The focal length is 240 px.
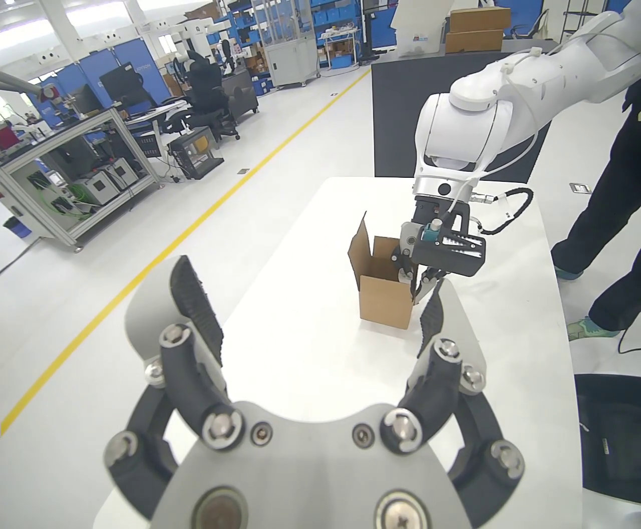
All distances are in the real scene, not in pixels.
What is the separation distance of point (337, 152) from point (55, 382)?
291.1cm

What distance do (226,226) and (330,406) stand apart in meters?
1.893

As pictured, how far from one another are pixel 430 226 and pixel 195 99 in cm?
444.2

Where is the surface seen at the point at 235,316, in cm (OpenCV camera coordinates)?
(-16.9, 10.7, 52.1)

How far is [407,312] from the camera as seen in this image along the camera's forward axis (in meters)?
0.383

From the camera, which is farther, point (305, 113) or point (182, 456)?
point (305, 113)

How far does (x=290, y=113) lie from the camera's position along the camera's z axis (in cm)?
389.8

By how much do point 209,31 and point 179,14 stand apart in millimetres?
3561

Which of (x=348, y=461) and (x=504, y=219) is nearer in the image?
(x=348, y=461)

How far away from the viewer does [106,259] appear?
2.038m

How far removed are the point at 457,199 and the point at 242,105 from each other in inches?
186.99

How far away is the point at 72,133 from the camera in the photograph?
2.018m

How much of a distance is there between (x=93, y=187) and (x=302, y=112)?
3055 millimetres

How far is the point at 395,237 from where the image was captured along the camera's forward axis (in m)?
0.581

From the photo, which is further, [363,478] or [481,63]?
[481,63]

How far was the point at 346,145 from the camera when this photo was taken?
2.621 metres

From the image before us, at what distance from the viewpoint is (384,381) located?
0.374 metres

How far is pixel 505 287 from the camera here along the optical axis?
430mm

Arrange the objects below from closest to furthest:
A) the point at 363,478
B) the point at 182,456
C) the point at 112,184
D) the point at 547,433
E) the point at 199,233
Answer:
the point at 363,478, the point at 547,433, the point at 182,456, the point at 199,233, the point at 112,184

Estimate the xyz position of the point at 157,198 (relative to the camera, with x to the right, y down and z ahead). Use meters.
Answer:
(-1.778, -0.793, 2.678)

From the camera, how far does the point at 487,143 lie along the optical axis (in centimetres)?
27.5

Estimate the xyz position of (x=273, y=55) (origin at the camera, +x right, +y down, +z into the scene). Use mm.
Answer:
(-859, -4656, 5030)

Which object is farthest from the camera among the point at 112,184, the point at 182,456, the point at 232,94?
the point at 232,94
